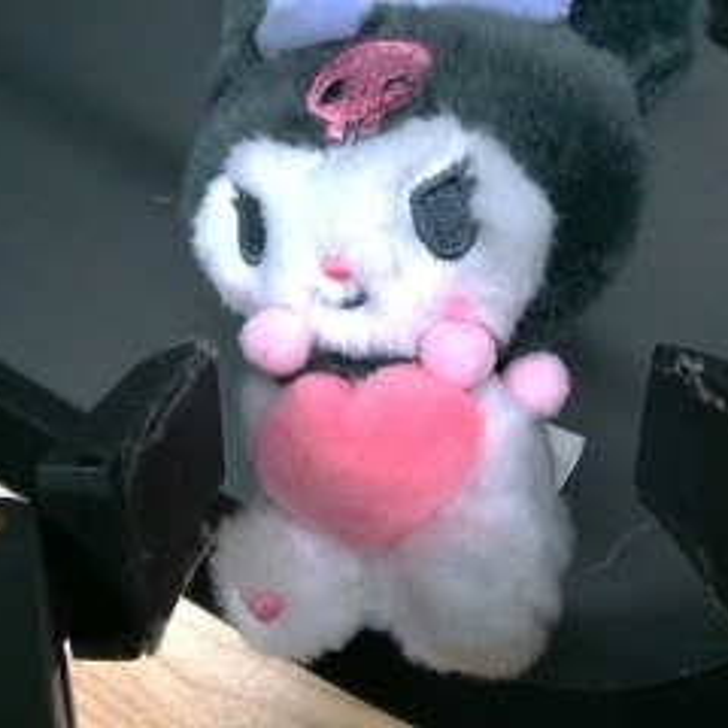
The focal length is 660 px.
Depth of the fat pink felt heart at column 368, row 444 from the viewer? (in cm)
8.7
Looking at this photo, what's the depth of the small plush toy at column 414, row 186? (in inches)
3.5
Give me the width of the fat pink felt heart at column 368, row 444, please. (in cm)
2.7
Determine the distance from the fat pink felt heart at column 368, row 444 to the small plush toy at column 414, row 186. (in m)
0.035
